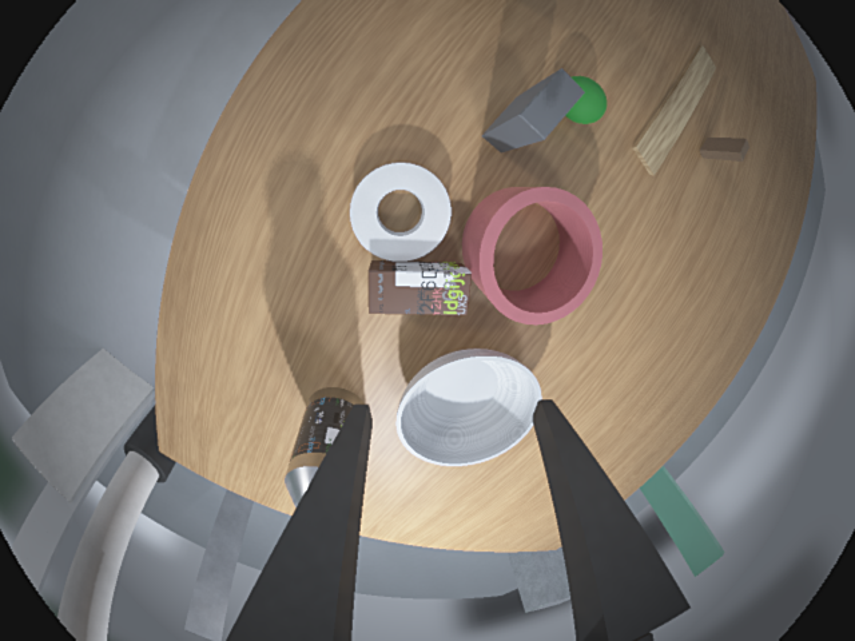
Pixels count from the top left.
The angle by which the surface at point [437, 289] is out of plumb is 90°.
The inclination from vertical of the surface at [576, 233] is 0°.
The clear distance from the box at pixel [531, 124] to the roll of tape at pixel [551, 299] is 3 centimeters.
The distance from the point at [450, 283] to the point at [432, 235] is 3 centimeters.
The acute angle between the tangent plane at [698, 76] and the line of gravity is 90°.
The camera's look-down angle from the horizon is 65°.
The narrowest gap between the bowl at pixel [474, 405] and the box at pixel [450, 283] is 3 centimeters.
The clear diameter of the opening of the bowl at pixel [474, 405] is 12 centimeters.
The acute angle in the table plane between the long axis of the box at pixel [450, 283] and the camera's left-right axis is 4°.
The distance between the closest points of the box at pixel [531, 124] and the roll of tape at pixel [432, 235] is 5 centimeters.
